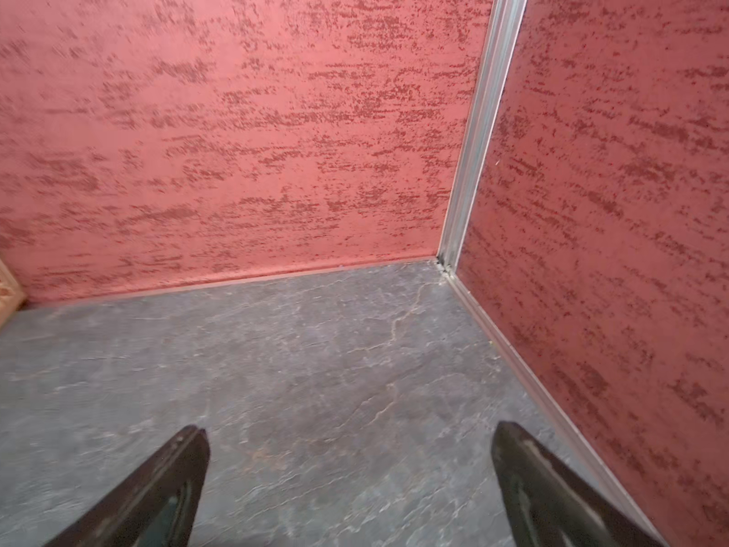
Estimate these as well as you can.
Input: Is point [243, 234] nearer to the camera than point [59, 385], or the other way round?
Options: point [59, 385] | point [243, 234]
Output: point [59, 385]
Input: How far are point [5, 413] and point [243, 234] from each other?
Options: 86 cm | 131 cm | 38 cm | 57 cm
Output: 38 cm
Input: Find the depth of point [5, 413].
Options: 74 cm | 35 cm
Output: 35 cm
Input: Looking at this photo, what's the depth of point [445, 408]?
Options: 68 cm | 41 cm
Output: 41 cm
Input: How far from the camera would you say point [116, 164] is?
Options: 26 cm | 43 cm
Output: 43 cm
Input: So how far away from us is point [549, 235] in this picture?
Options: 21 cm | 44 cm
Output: 44 cm
